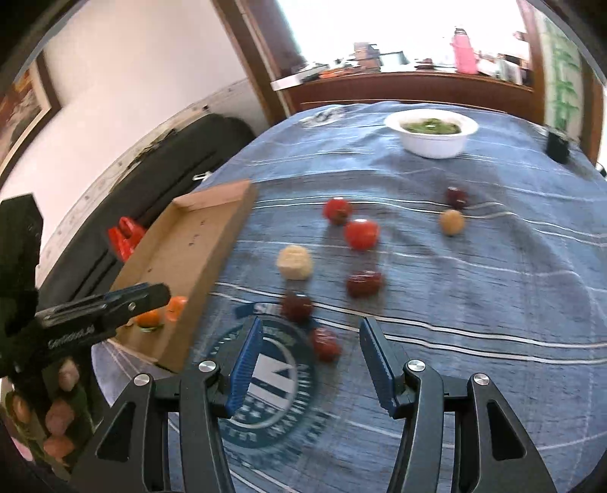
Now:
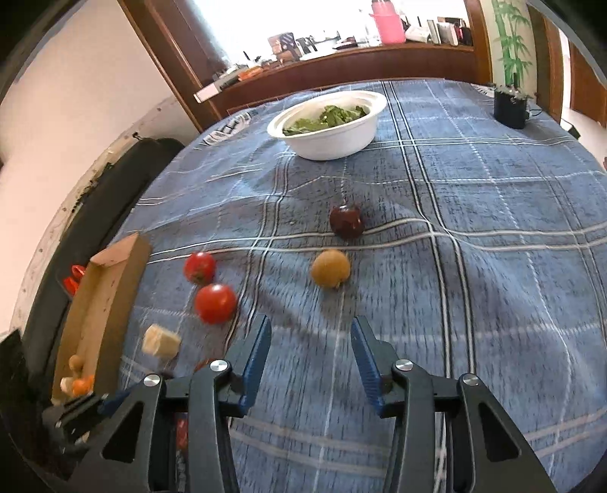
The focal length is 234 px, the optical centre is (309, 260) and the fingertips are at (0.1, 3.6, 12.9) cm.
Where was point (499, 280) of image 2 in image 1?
[548, 245]
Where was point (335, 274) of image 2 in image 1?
[457, 227]
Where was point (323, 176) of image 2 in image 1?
[434, 168]
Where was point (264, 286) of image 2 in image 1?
[401, 229]
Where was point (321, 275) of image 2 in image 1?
[447, 227]
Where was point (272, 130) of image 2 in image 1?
[392, 124]
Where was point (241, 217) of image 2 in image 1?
[364, 183]
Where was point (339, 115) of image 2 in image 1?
[442, 127]
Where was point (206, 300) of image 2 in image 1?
[354, 232]
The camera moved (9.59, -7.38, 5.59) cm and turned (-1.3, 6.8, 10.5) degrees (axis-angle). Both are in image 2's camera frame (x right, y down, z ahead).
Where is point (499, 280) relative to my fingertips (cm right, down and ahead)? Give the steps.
Same point in image 1: (548, 245)
Lens distortion: too large to triangulate
Depth ≈ 10.9 cm
Right of the camera ≈ 11.7 cm
Down from the camera ≈ 1.2 cm
Offset = (right, down, depth) - fingertips = (11.7, 1.2, 10.9) - (0.1, 3.6, 12.9) = (11.6, -2.4, -2.0) cm
Would the fingertips close on that exact spot? no
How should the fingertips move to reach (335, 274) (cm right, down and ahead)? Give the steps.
Same point in image 1: (457, 227)
Lens distortion: too large to triangulate
Depth ≈ 15.5 cm
Right of the camera = (x - centre x) × depth / focal length = (335 - 309) × 15.5 / 234 = 1.7 cm
Down from the camera = (y - centre y) × depth / focal length = (274 - 260) × 15.5 / 234 = 0.9 cm
Offset = (right, down, depth) - fingertips = (1.7, 0.9, 15.5) - (0.1, 3.6, 12.9) = (1.6, -2.7, 2.6) cm
Would the fingertips close on that exact spot? no
